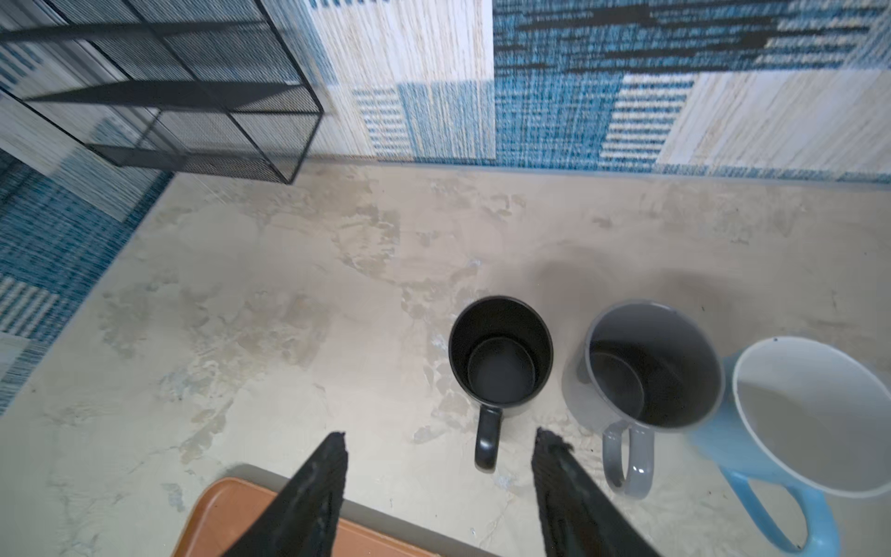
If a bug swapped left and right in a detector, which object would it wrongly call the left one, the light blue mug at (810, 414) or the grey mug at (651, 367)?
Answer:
The light blue mug
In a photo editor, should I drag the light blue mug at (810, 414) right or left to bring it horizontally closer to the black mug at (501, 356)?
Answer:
Left
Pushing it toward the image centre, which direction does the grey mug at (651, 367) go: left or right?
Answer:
Left
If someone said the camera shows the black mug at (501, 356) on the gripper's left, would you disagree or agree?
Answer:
Disagree
